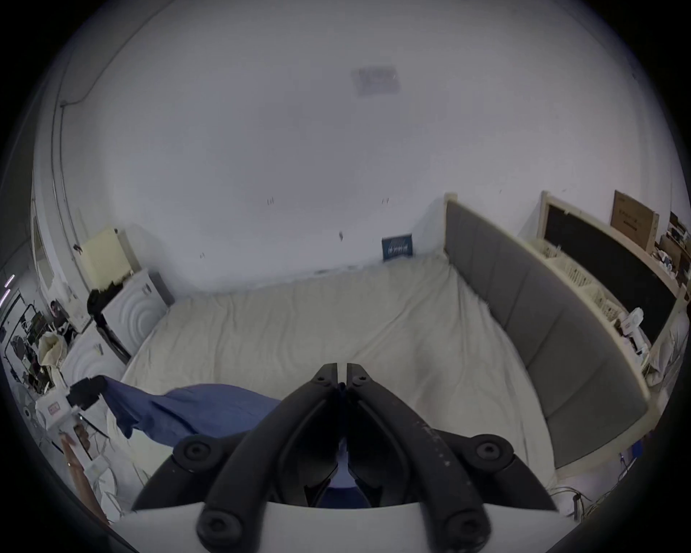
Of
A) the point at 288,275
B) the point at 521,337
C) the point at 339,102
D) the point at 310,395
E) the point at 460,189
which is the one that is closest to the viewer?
the point at 310,395

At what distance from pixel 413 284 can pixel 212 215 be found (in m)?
1.215

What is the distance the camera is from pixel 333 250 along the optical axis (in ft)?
3.894

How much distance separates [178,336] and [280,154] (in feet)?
3.743

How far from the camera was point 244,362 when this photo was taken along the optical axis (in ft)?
2.266

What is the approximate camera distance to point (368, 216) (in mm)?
1081

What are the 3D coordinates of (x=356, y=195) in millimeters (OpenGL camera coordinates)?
(58, 424, -1023)

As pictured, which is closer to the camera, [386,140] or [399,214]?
[386,140]

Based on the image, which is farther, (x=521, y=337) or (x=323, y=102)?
(x=323, y=102)

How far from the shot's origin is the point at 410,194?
3.311 ft

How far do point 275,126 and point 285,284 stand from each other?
87.2 centimetres

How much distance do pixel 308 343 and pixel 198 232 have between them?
1.067m

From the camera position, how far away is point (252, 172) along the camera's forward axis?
946mm

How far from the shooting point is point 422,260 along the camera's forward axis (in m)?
1.068

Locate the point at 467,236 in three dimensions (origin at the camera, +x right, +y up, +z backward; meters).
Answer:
(0.499, 0.163, -0.734)

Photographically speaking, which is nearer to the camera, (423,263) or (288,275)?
(423,263)

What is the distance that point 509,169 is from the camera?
2.845 ft

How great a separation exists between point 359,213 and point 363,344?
69.6 centimetres

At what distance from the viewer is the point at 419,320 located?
704 mm

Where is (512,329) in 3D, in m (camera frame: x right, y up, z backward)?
(0.497, -0.158, -0.469)

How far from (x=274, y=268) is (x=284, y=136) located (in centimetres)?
78.1

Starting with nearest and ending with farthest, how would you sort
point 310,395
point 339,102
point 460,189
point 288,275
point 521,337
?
point 310,395 < point 521,337 < point 339,102 < point 460,189 < point 288,275

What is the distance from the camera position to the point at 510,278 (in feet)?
1.559
